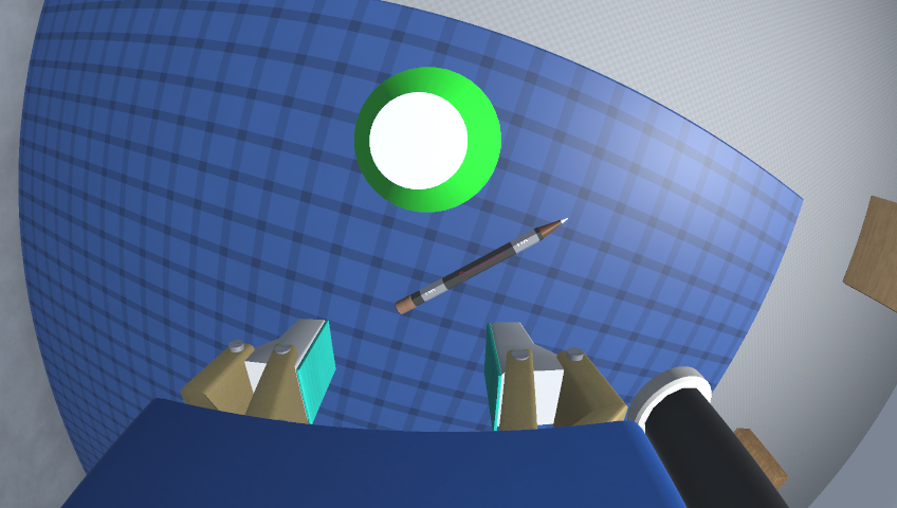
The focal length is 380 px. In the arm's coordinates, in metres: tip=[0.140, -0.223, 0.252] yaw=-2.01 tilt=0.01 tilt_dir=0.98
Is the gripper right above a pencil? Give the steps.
Pencil: at (476, 267)
Going straight down, the gripper lands at: (430, 231)
Error right in the image ≈ 0.032 m
Error up in the image ≈ -0.024 m
Image right, in the arm's axes = (cos(yaw), sin(yaw)) = (cos(-2.01), sin(-2.01)) = (-0.425, -0.905)
Image up, in the arm's axes = (-sin(yaw), cos(yaw)) = (0.905, -0.425)
Move = error right · image right + error up · image up = 0.032 · (-0.425, -0.905) + (-0.024) · (0.905, -0.425) = (-0.035, -0.019) m
New position = tip + move = (0.140, -0.223) + (-0.035, -0.019) = (0.105, -0.242) m
Distance to move = √((-0.035)² + (-0.019)²) = 0.040 m
Lined up (within 0.02 m)? 0.040 ≥ 0.02, so no
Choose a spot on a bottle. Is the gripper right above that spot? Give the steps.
Bottle: at (427, 140)
Going straight down, the gripper lands at: (430, 231)
Error right in the image ≈ 0.006 m
Error up in the image ≈ 0.065 m
Image right, in the arm's axes = (cos(yaw), sin(yaw)) = (cos(-2.01), sin(-2.01)) = (-0.425, -0.905)
Image up, in the arm's axes = (-sin(yaw), cos(yaw)) = (0.905, -0.425)
Move = error right · image right + error up · image up = 0.006 · (-0.425, -0.905) + 0.065 · (0.905, -0.425) = (0.056, -0.033) m
New position = tip + move = (0.140, -0.223) + (0.056, -0.033) = (0.196, -0.256) m
Distance to move = √(0.056² + (-0.033)²) = 0.065 m
Lined up (within 0.02 m)? 0.065 ≥ 0.02, so no
